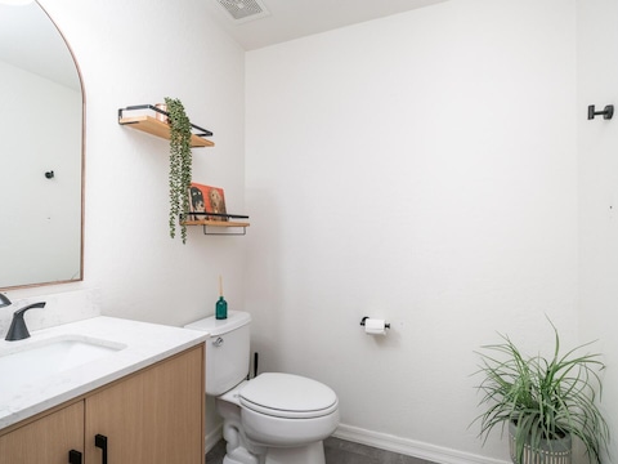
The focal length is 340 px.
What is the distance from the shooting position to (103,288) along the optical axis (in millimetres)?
1322

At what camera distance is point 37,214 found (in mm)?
1128

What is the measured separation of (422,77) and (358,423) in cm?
200

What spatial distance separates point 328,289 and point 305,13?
160 cm

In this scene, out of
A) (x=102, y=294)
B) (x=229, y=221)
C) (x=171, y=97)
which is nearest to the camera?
(x=102, y=294)

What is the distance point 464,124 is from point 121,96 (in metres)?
1.66

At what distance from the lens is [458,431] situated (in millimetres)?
1822

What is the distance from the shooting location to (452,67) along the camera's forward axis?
1871mm

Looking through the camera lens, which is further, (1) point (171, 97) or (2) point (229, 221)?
(2) point (229, 221)

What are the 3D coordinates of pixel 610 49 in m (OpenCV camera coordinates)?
(1.16, -0.70, 1.37)

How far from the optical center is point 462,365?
5.98 ft

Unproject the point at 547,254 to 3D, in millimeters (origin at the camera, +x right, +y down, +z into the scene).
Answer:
(1143, 108, 1691)

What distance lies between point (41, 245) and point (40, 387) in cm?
63

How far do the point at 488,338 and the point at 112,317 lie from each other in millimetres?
1760

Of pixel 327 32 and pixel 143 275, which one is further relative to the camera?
pixel 327 32

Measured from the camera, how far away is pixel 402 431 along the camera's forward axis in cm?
193

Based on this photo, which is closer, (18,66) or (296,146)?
(18,66)

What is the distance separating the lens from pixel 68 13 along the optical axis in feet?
3.98

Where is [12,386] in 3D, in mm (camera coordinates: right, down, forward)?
(-692, 358, 774)

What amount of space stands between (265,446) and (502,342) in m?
1.28

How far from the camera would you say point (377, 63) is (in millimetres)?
2024

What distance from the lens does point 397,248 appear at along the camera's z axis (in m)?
1.97

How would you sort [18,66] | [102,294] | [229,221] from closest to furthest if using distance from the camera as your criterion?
[18,66], [102,294], [229,221]
